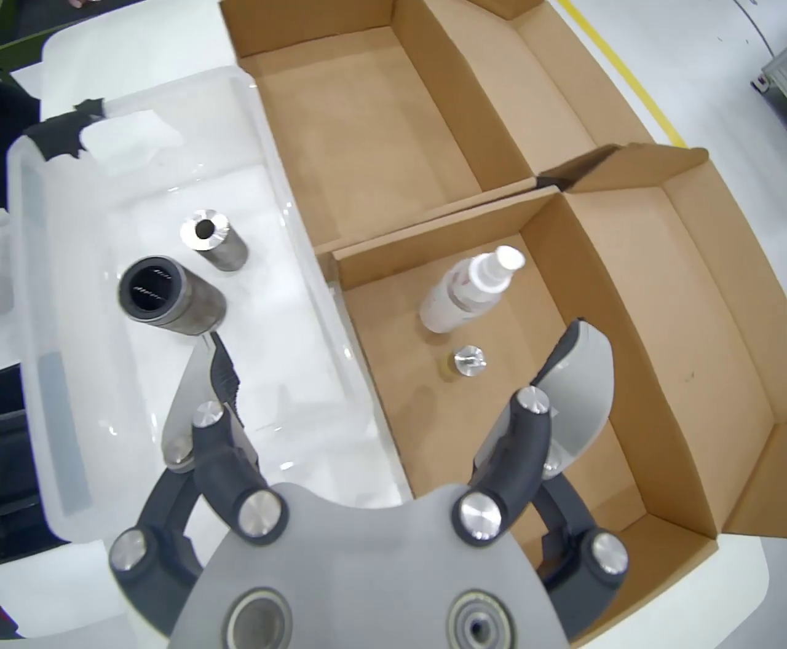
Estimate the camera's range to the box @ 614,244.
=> ~0.255 m
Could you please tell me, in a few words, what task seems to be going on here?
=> Sorting objects between containers
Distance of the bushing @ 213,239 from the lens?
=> ~0.239 m
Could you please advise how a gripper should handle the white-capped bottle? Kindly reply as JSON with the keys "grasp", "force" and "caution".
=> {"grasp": "around the sides of the body", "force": "gentle", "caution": "avoid pressing on the white top"}
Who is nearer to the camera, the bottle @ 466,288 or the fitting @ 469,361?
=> The bottle
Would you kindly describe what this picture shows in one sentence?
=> A two-fingered gripper is held above a clear plastic bin with two cylindrical metal objects and open cardboard boxes, one of which holds a white-capped bottle and a small shiny metal piece.
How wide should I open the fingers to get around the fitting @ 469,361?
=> ~0.028 m
